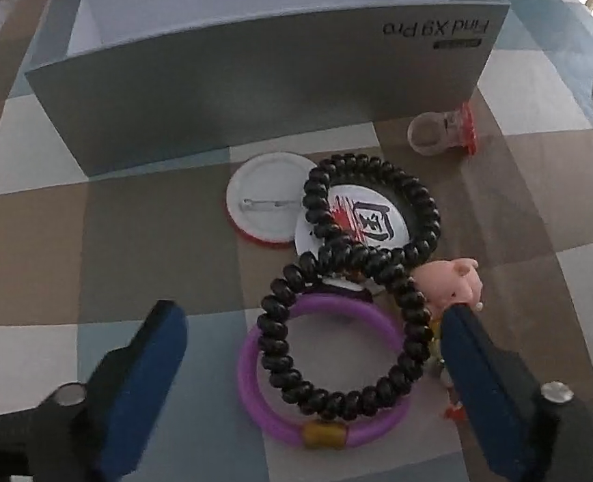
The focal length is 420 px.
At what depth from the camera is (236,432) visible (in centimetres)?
12.5

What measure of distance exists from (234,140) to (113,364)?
0.363 feet

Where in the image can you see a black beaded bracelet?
(347,399)

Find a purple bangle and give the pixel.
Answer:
[255,392]

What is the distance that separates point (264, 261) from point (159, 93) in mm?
70

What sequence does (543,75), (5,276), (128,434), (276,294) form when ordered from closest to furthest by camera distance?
(128,434) → (276,294) → (5,276) → (543,75)

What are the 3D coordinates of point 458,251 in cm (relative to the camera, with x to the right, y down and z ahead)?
(6.1, 0.5, 15.3)

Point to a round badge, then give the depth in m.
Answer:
(373,219), 0.151 m

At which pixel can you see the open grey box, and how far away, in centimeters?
(242, 92), 14.5 centimeters

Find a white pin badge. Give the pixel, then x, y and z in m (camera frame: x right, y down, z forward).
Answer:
[262, 196], at (-0.013, -0.017, 0.159)

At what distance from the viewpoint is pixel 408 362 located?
4.46 inches

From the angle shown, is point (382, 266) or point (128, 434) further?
point (382, 266)

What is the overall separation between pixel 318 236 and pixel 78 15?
0.506 feet

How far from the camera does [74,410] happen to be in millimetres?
67

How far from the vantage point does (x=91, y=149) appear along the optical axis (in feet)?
0.494

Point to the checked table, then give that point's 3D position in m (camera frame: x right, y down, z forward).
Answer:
(24,229), at (-0.116, -0.002, 0.152)

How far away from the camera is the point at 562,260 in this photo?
0.150m

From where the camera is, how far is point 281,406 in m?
0.129

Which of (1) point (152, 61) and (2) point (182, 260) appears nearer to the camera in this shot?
(1) point (152, 61)

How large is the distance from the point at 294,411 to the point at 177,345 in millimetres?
48

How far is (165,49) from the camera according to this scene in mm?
119

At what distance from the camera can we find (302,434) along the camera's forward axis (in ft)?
0.370

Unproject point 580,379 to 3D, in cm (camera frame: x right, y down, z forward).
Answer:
(10.7, 5.6, 12.9)
